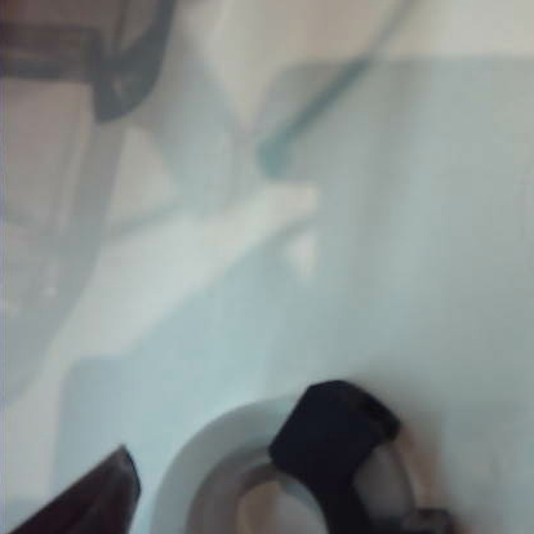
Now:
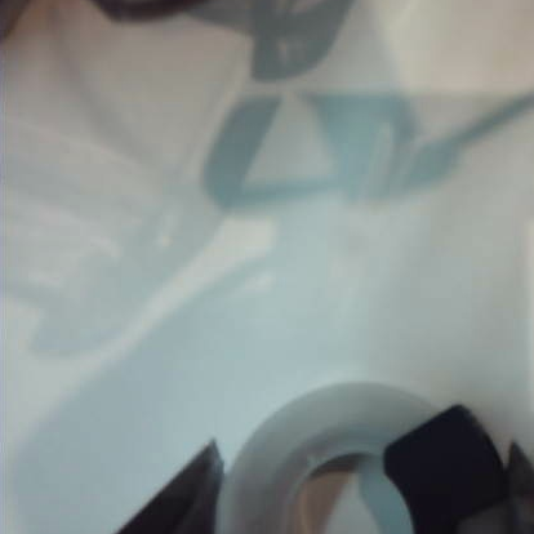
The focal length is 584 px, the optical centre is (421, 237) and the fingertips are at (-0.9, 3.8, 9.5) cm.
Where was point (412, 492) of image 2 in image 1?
[307, 475]
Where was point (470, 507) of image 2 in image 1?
[354, 463]
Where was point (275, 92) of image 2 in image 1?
[118, 129]
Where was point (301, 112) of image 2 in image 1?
[143, 143]
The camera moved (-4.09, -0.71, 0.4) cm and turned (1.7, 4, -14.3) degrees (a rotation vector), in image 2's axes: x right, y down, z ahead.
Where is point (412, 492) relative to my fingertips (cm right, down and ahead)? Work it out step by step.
Same point in image 1: (307, 475)
Lens distortion: small
With the camera's turn undone = (307, 475) rotated by (-1.7, -4, 14.3) degrees = (203, 458)
Parallax in x = 203 − 412 = -209 px
Pixels from centre = 203 − 421 = -218 px
Depth = (focal length × move right − pixels from centre × move ahead) ÷ parallax = (584 × (-4.09) − (-218) × 0.4) ÷ (-209) = (-2388.56 − (-87.2)) ÷ (-209) = -2301.36 ÷ (-209) = 11.0 cm
Right of the camera = (x − centre x) × depth ÷ focal length = (412 − 421) × 11.0 ÷ 584 = -0.2 cm
Down from the camera = (y − centre y) × depth ÷ focal length = (492 − 237) × 11.0 ÷ 584 = 4.8 cm
From the fingertips = (right, down, depth) − fingertips = (-0.2, 4.8, 11.0) − (-0.9, 3.8, 9.5) = (0.7, 1.0, 1.5) cm
Between the fingers? maybe
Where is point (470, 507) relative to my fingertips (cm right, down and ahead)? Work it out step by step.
Same point in image 1: (354, 463)
Lens distortion: small
With the camera's turn undone = (354, 463) rotated by (-1.7, -4, 14.3) degrees = (254, 457)
Parallax in x = 254 − 470 = -216 px
Pixels from centre = 254 − 421 = -167 px
Depth = (focal length × move right − pixels from centre × move ahead) ÷ parallax = (584 × (-4.09) − (-167) × 0.4) ÷ (-216) = (-2388.56 − (-66.8)) ÷ (-216) = -2321.76 ÷ (-216) = 10.7 cm
Right of the camera = (x − centre x) × depth ÷ focal length = (470 − 421) × 10.7 ÷ 584 = 0.9 cm
Down from the camera = (y − centre y) × depth ÷ focal length = (507 − 237) × 10.7 ÷ 584 = 4.9 cm
From the fingertips = (right, down, depth) − fingertips = (0.9, 4.9, 10.7) − (-0.9, 3.8, 9.5) = (1.8, 1.1, 1.2) cm
Between the fingers? maybe
